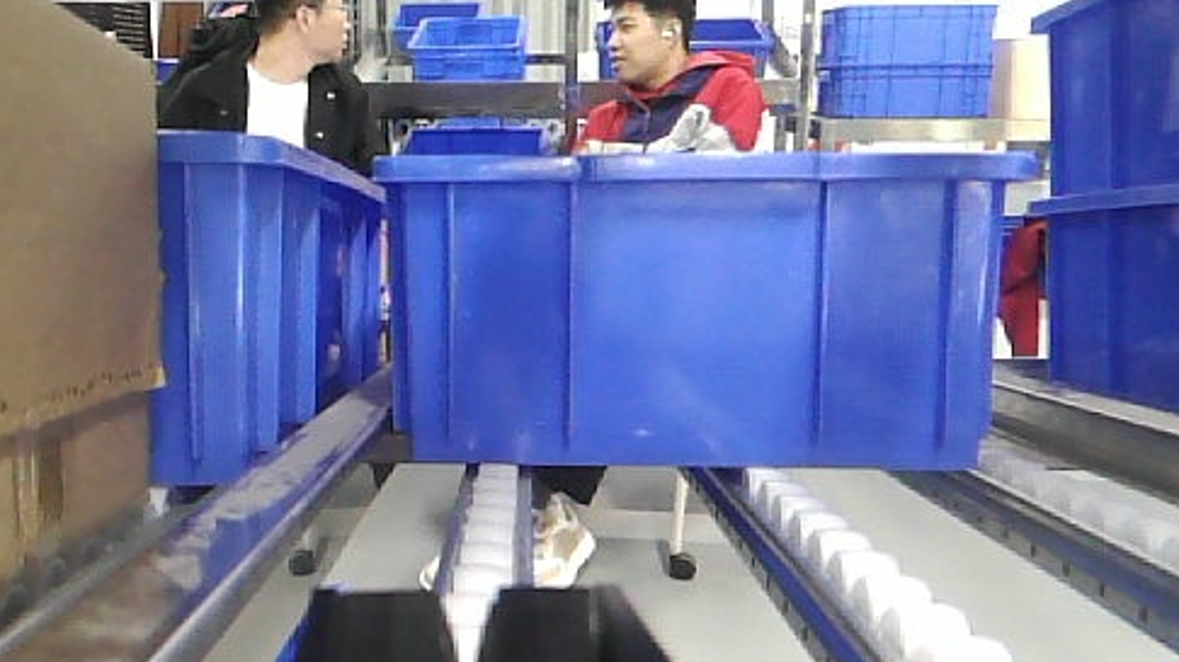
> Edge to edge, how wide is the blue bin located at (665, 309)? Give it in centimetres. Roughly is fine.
17 centimetres or so.
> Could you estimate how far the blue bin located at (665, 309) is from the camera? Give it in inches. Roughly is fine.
The camera is 26 inches from the blue bin located at (665, 309).
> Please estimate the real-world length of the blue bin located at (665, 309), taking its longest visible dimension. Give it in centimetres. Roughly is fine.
It measures roughly 33 centimetres.
